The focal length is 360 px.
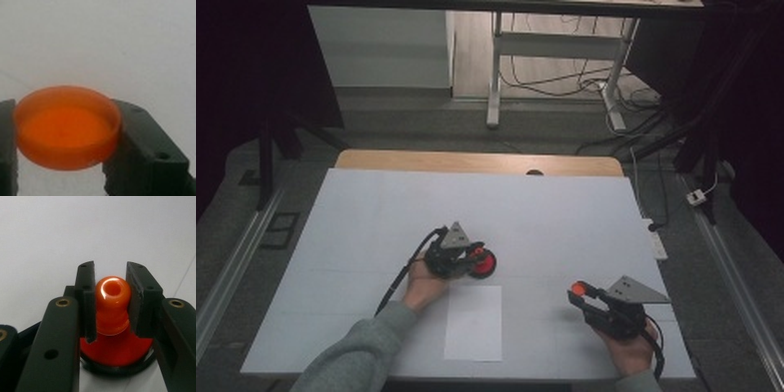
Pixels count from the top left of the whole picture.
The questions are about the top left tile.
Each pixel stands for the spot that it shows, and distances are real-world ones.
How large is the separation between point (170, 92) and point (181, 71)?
22 mm

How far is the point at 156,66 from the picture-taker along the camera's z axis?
0.229 metres

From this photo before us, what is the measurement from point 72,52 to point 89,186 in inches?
3.80

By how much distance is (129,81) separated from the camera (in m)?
0.217

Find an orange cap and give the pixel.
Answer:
[69,126]

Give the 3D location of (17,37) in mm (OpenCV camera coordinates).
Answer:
(-53, -40, 237)

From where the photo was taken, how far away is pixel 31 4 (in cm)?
26.7

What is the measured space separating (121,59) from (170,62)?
29 millimetres

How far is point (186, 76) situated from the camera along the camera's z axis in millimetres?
225

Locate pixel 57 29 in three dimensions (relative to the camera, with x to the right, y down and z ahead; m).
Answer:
(-0.028, -0.047, 0.248)

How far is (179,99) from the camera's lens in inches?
8.27

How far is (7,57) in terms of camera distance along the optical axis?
0.221 m

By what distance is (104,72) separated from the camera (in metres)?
0.219

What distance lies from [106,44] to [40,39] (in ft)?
0.139

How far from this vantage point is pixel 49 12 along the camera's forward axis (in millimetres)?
261
